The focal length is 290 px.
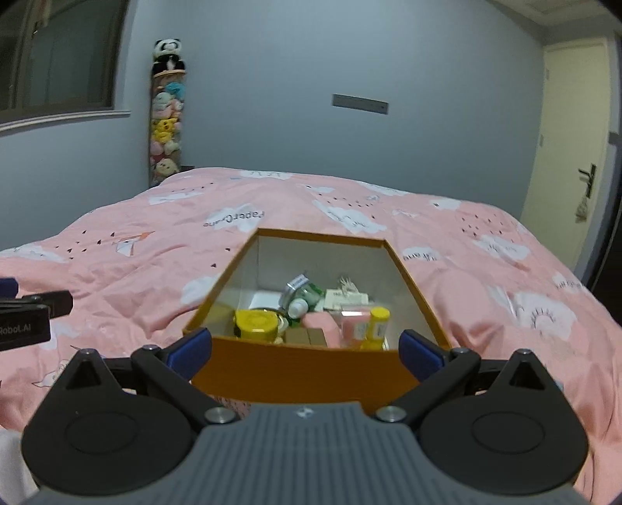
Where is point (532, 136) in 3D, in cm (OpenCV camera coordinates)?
(200.9, -112.3, 182.8)

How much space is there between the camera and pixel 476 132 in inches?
75.27

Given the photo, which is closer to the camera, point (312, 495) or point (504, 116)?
point (312, 495)

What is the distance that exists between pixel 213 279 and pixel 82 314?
239 mm

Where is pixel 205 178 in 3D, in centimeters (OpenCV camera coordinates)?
(-43.2, -36.2, 117.4)

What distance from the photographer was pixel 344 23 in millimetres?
1657

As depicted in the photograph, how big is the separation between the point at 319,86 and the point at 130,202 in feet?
5.580

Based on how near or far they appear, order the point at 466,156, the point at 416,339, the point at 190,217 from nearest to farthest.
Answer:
1. the point at 416,339
2. the point at 190,217
3. the point at 466,156

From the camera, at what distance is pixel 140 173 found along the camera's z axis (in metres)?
1.970

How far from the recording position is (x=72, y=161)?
120.6cm

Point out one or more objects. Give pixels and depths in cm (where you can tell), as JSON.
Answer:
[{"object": "door", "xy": [571, 140]}, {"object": "green bottle", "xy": [306, 295], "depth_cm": 38.8}, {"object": "yellow-lidded jar", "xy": [258, 323], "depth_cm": 34.0}, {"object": "orange cardboard box", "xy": [303, 369], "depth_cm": 20.8}, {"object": "small yellow-capped bottle", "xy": [379, 324], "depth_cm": 31.3}]

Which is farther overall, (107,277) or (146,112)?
(146,112)

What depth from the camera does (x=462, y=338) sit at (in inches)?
13.67

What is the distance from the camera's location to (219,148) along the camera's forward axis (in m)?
2.130

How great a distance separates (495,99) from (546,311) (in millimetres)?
2282

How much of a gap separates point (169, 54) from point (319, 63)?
118.3 cm

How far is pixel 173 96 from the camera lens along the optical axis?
1.794 meters

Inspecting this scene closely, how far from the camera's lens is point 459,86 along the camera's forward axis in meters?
1.771
